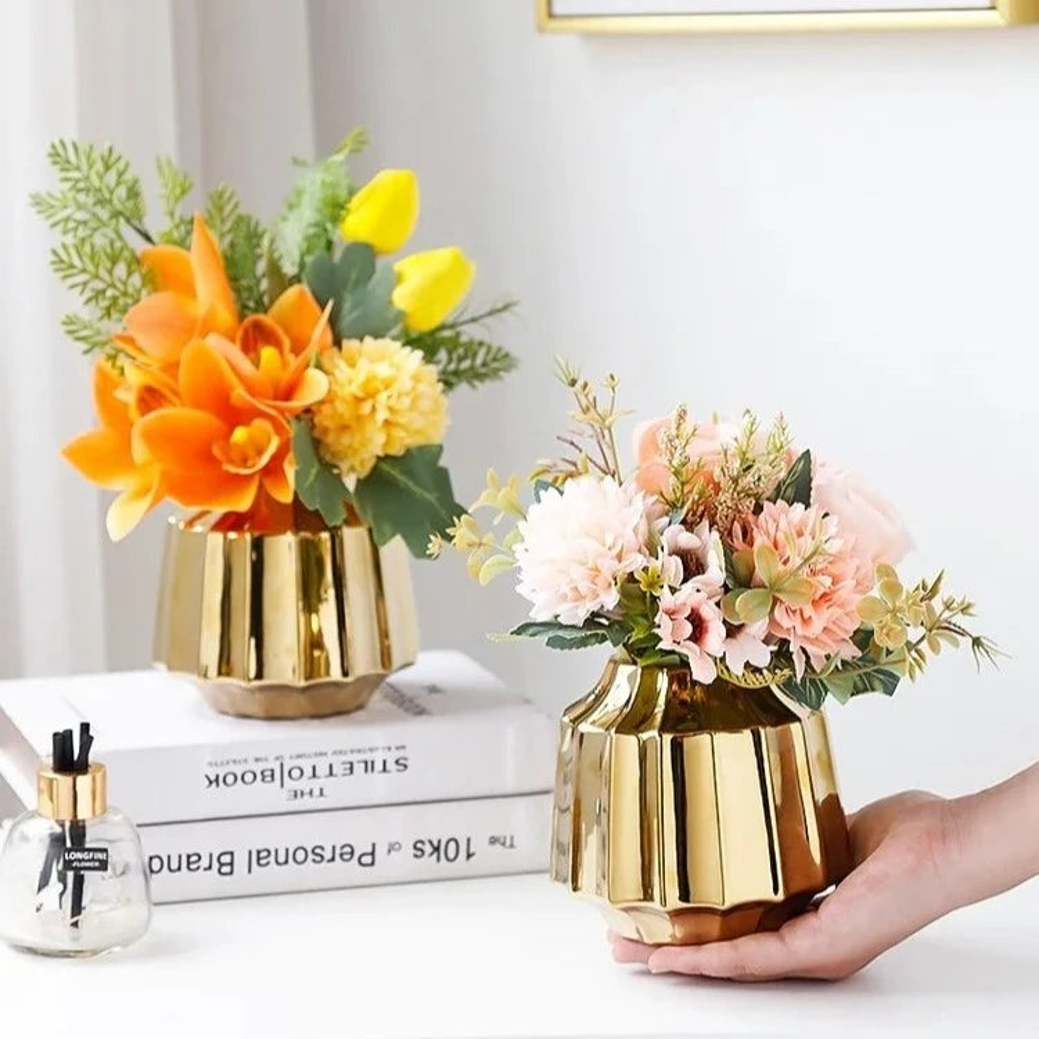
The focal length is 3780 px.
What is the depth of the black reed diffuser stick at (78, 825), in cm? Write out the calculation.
Endpoints: (85, 722), (73, 927)
Physical span ≈ 9.7 cm
Apparent span = √((85 − 73)² + (927 − 722)²) = 205 px
Depth = focal length × physical span ÷ apparent span = 3780 × 9.7 ÷ 205 = 178.9 cm
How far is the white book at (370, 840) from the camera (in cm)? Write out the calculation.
Endpoints: (148, 866), (548, 832)
Physical span ≈ 20.2 cm
Apparent span = √((548 − 148)² + (866 − 832)²) = 401 px
Depth = focal length × physical span ÷ apparent span = 3780 × 20.2 ÷ 401 = 190.4 cm
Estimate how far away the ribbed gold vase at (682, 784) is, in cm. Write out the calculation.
Endpoints: (552, 806), (843, 806)
Physical span ≈ 13.2 cm
Apparent span = 843 − 552 = 291 px
Depth = focal length × physical span ÷ apparent span = 3780 × 13.2 ÷ 291 = 171.5 cm
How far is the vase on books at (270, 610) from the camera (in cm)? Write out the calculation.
Endpoints: (156, 623), (418, 623)
Physical span ≈ 13.3 cm
Apparent span = 418 − 156 = 262 px
Depth = focal length × physical span ÷ apparent span = 3780 × 13.3 ÷ 262 = 191.9 cm
